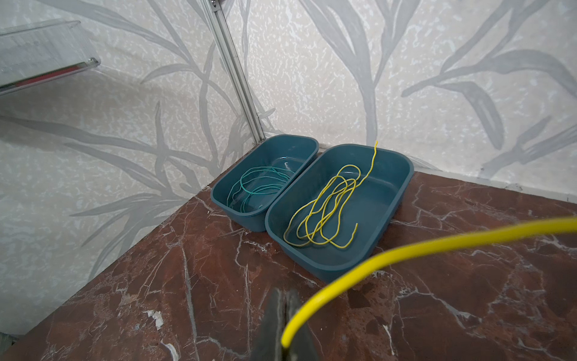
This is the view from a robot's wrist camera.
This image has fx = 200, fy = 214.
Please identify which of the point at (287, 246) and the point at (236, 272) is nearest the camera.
point at (287, 246)
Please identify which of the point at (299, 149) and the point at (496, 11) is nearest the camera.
point at (496, 11)
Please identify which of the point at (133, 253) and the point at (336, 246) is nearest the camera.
point at (336, 246)
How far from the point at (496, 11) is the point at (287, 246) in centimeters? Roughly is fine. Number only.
39
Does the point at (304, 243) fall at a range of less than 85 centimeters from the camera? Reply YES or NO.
YES.
